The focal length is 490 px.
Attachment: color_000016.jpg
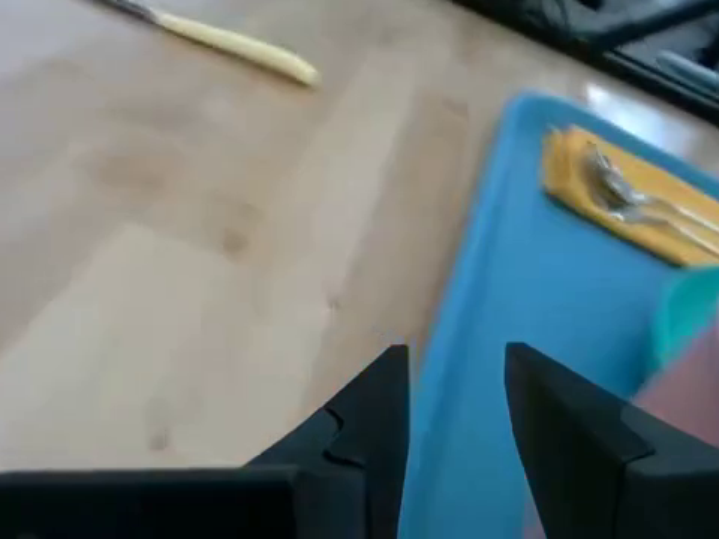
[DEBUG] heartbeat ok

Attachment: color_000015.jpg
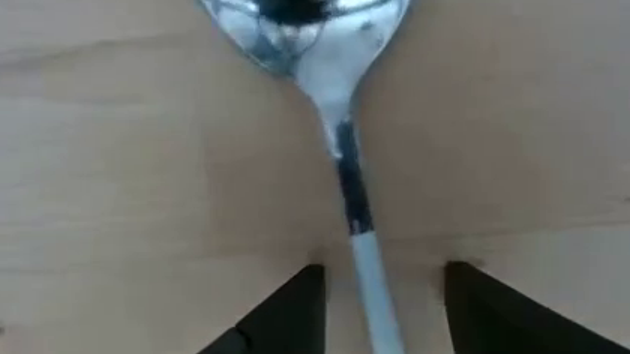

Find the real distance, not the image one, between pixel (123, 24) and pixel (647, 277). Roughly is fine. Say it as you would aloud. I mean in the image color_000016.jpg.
thirty-seven centimetres
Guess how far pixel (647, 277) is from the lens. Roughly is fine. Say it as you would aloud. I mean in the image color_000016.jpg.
twenty-nine centimetres
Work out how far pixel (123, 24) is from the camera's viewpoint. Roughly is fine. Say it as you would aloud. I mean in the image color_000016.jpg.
thirty-two centimetres
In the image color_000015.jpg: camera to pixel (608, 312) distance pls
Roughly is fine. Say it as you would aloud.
eleven centimetres
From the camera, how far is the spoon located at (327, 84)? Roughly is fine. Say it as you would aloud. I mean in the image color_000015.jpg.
nine centimetres
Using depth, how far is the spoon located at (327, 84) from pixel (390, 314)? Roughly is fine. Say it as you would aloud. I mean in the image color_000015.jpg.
five centimetres
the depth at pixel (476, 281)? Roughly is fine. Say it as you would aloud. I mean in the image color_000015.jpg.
nine centimetres
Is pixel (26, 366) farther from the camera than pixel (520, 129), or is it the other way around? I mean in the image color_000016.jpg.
pixel (520, 129)
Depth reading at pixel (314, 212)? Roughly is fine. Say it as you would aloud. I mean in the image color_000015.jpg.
ten centimetres
